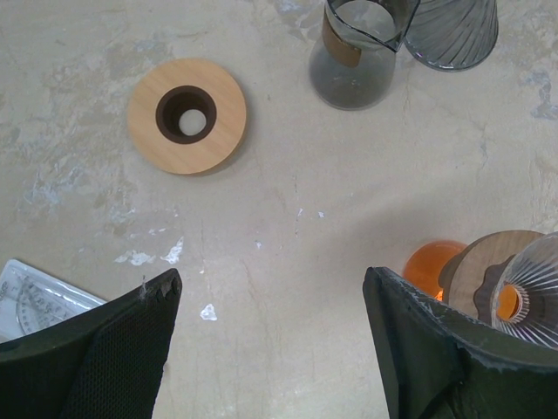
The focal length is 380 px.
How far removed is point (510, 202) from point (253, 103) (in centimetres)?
29.2

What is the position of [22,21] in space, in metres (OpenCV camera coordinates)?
(-0.284, -0.208, 0.430)

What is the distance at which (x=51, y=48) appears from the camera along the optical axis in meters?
0.424

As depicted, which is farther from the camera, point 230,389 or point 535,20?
point 535,20

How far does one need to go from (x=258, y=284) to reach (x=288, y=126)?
0.551 ft

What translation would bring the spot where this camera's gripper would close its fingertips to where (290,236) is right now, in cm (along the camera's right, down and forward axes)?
(1.2, 0.2, 23.8)

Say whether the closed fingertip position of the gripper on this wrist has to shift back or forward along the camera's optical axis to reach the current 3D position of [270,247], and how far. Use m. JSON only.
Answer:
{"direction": "forward", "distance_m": 0.238}

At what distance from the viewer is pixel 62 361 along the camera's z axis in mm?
77

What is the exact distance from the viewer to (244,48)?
41.3 cm

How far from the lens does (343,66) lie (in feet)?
1.082

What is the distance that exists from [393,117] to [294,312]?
230 mm

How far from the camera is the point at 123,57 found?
0.419 meters

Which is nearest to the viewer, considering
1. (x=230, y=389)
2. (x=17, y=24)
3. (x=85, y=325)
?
(x=85, y=325)

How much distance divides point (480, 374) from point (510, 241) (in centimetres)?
20.5

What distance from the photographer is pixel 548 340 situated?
228 millimetres

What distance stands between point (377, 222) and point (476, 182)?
0.376 ft

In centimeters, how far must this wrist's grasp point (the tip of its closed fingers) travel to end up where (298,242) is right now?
23.8

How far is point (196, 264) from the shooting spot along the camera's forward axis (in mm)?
388

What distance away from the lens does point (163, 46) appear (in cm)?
41.8

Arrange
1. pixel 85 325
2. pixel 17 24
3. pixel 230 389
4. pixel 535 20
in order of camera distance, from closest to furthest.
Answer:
pixel 85 325, pixel 230 389, pixel 535 20, pixel 17 24

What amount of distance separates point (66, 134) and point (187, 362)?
271 mm

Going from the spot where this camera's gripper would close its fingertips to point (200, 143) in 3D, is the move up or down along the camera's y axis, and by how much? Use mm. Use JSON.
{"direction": "up", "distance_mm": 91}

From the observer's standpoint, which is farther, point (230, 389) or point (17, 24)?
point (17, 24)

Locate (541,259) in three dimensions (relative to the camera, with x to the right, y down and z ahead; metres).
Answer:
(0.167, 0.032, 0.227)

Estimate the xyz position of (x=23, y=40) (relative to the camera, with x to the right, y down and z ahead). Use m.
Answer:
(-0.282, -0.186, 0.427)

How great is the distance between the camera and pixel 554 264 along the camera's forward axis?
0.740ft

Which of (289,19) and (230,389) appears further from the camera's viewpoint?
(289,19)
